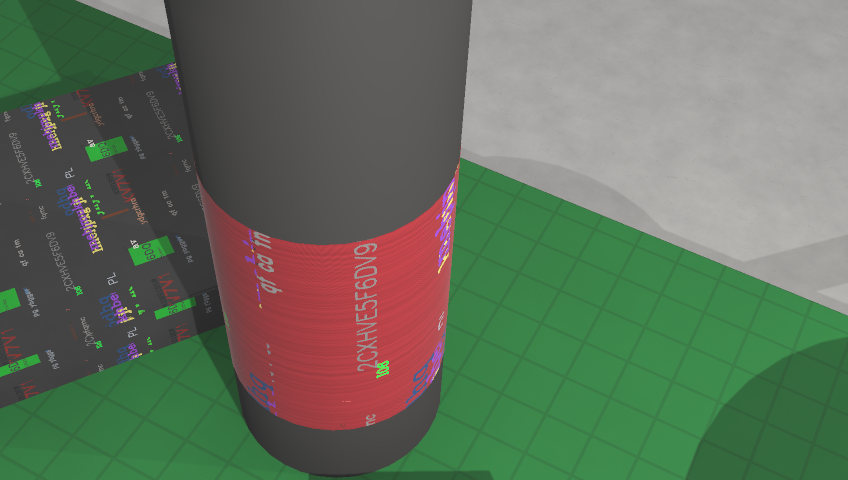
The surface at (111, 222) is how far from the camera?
Looking through the camera, the surface at (111, 222) is about 50.8 cm away.

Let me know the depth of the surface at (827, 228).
Looking through the camera, the surface at (827, 228) is about 175.1 cm away.

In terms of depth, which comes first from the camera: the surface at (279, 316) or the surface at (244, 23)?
Weighing the surface at (279, 316) against the surface at (244, 23) for camera distance, the nearer is the surface at (244, 23).

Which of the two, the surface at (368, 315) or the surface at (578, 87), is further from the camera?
As for the surface at (368, 315) and the surface at (578, 87), the farther away is the surface at (578, 87).

